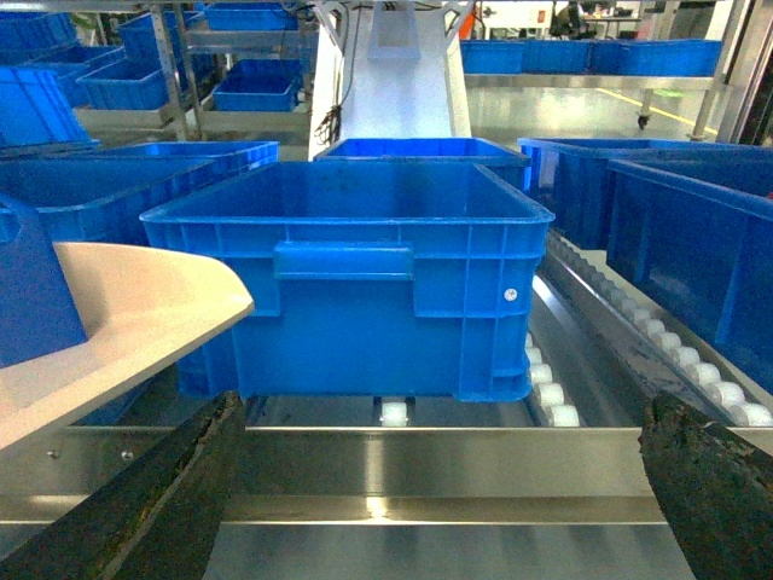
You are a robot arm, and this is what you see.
With respect to the gripper tips, the lateral displacement of the handle near (298, 260) is 8 centimetres left.
The approach depth from the fingertips to the handle near (298, 260) is about 25 centimetres.
